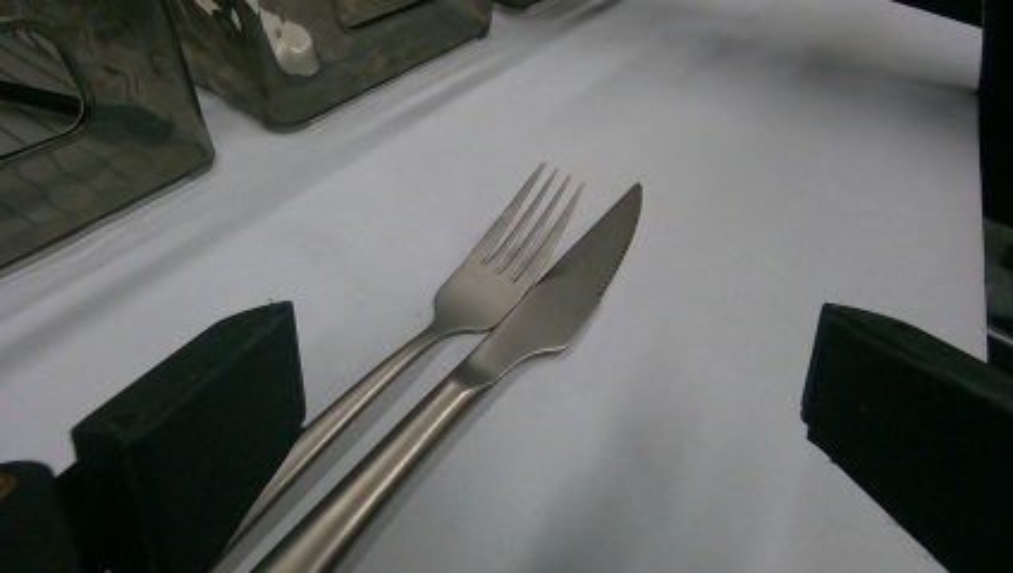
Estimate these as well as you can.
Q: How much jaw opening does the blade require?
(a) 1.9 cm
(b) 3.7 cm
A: a
